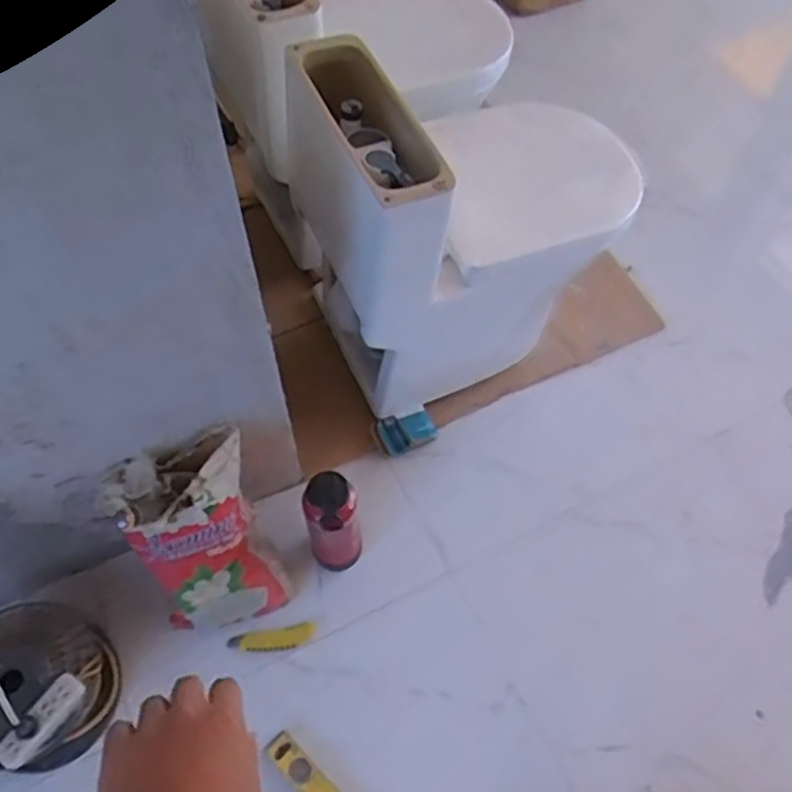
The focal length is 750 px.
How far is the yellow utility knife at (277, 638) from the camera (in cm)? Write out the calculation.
Opposite edges: (227, 646), (316, 629)
True size across the line of sight ≈ 15.9 cm
Size in the image = √((316 - 227)² + (646 - 629)²) = 91 px
Distance from the camera = focal length · true size / size in the image = 750 · 15.9 / 91 = 131.0 cm
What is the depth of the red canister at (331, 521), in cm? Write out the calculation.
Opposite edges: (321, 471), (344, 570)
True size across the line of sight ≈ 17.3 cm
Size in the image = √((344 - 321)² + (570 - 471)²) = 102 px
Distance from the camera = focal length · true size / size in the image = 750 · 17.3 / 102 = 127.2 cm
